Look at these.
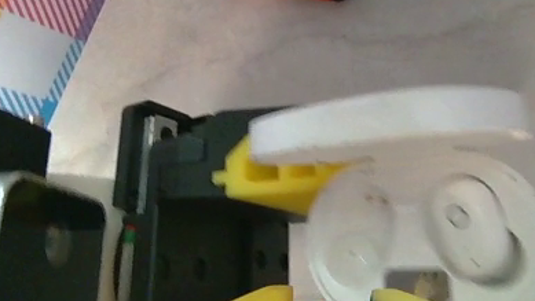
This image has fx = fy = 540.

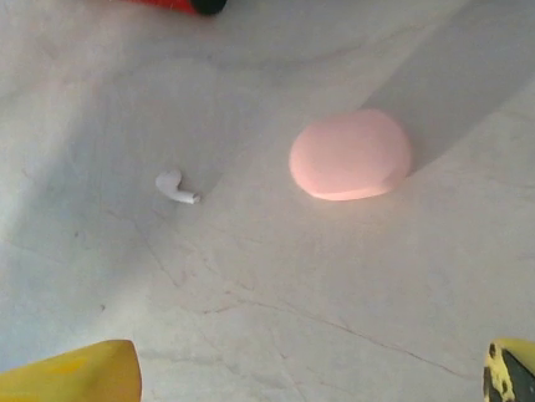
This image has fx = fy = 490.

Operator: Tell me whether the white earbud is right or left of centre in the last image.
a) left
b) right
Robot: a) left
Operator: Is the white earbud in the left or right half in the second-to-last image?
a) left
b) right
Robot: b) right
